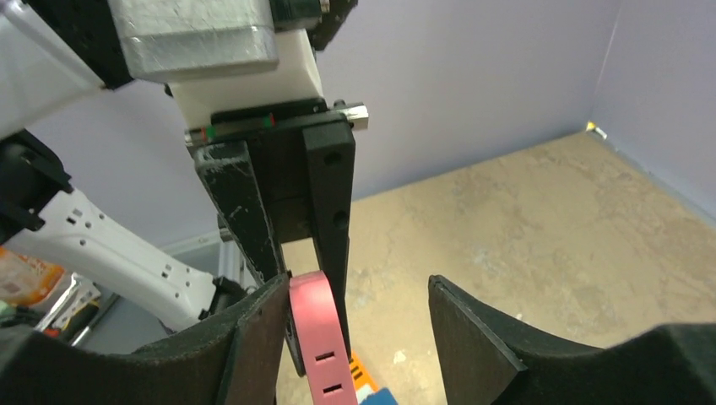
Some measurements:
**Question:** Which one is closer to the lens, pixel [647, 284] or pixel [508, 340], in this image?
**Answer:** pixel [508, 340]

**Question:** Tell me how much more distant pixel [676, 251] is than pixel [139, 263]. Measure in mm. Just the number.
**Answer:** 156

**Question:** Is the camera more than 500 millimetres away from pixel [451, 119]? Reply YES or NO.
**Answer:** YES.

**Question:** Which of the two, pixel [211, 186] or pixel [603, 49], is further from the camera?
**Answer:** pixel [603, 49]

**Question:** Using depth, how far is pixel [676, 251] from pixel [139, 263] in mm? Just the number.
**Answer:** 729

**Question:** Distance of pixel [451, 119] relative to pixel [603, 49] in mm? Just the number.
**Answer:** 316

